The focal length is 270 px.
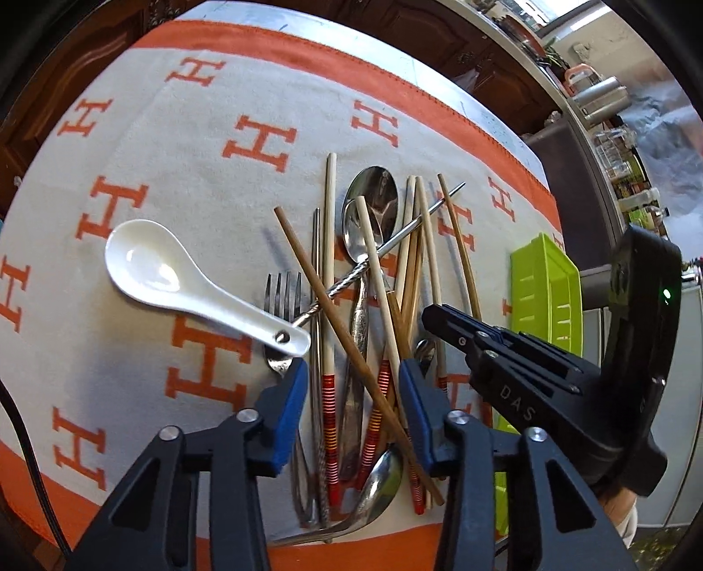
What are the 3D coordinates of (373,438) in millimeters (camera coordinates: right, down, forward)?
(15, 88, 154)

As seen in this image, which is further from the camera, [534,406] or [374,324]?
[374,324]

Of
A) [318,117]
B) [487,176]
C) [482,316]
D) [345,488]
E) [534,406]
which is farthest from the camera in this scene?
[487,176]

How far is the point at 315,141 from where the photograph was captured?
6.95 inches

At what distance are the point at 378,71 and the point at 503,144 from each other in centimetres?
23.1

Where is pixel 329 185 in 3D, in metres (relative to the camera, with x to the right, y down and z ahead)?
(-0.014, -0.076, 0.172)

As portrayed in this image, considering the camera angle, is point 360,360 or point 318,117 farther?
point 318,117

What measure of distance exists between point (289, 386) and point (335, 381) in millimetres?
63

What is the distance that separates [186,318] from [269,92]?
0.185m

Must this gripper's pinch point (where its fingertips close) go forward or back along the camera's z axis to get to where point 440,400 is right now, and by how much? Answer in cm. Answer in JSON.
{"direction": "back", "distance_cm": 4.6}

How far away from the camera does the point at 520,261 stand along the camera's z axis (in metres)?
0.240

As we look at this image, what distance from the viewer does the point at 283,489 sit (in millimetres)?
130

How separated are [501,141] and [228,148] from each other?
39.7cm

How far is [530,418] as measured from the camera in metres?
0.087

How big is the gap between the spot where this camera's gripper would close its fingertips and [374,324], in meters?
0.048

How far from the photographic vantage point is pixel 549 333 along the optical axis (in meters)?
0.188

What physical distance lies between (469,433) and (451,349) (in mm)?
138

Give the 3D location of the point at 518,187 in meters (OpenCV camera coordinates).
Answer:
(0.234, -0.153, 0.299)

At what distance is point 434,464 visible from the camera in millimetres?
62

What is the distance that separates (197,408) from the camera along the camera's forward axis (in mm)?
120

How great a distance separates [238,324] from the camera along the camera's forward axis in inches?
5.18

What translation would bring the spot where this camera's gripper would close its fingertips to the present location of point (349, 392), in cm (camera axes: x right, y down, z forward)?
(0.0, 2.2, 2.6)

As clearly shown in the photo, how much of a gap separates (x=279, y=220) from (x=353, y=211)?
46 millimetres

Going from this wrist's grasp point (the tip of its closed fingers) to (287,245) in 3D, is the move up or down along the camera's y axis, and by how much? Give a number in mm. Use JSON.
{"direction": "up", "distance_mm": 66}

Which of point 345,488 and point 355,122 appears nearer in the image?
point 345,488

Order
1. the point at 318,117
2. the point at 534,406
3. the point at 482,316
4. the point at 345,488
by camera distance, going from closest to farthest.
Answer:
1. the point at 534,406
2. the point at 345,488
3. the point at 318,117
4. the point at 482,316

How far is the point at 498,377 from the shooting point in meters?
0.108
